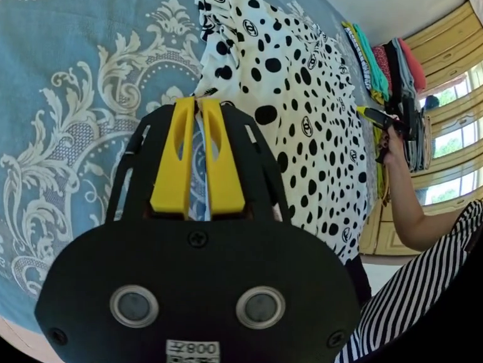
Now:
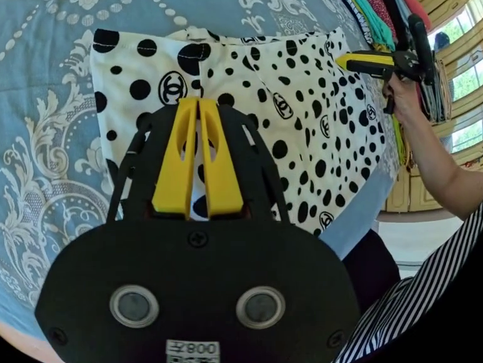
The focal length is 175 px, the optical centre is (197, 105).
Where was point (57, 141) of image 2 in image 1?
[131, 78]
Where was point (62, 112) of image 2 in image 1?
[143, 54]
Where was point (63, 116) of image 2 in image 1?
[143, 57]
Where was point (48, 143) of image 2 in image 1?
[121, 76]
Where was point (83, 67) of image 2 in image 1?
[169, 25]
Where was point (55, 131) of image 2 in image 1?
[131, 68]
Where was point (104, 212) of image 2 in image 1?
hidden
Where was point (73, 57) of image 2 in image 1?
[160, 13]
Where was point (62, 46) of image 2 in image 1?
[149, 1]
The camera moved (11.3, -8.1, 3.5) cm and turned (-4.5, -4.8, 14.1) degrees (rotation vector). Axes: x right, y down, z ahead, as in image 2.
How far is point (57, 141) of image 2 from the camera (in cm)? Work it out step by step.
Match in image 1: (131, 78)
Lens distortion: too large to triangulate
Depth by eye ≈ 18.7 cm
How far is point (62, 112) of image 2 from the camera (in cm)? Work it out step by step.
Match in image 1: (143, 54)
Lens distortion: too large to triangulate
Depth by eye ≈ 19.9 cm
